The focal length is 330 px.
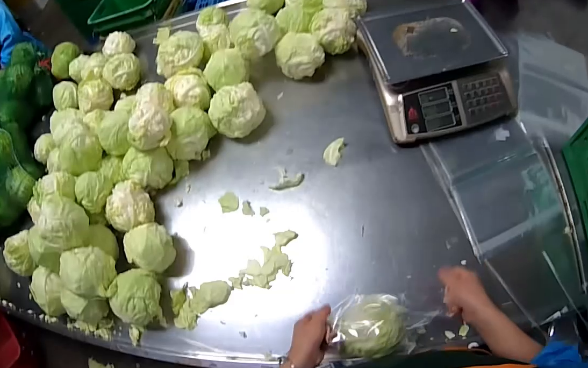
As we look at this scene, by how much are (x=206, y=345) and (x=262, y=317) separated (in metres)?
0.146

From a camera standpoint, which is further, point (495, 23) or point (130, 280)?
point (495, 23)

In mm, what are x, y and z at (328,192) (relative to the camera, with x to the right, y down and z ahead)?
(76, 19, 738)

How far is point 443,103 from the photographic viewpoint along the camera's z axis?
687 millimetres

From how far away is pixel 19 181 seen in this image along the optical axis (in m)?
0.814

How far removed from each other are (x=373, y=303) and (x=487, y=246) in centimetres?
29.2

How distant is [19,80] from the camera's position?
0.955 metres

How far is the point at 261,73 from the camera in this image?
38.96 inches

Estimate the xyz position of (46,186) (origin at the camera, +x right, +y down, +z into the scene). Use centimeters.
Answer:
(-60.6, 3.1, 65.1)

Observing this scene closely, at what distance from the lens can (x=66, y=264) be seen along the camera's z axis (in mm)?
575

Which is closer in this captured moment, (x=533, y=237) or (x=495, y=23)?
(x=533, y=237)

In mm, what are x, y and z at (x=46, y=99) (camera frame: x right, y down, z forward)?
(-1070, -323, 1101)

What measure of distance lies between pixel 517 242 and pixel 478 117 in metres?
0.306

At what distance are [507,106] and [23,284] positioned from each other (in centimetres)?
156.4

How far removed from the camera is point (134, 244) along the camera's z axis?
0.661 m

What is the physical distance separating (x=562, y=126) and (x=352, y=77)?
2.018ft

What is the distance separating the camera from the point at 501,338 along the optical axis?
14.40 inches

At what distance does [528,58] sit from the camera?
2.426ft

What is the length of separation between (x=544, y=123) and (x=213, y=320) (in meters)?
0.934

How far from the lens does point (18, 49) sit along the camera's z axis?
101.6 centimetres
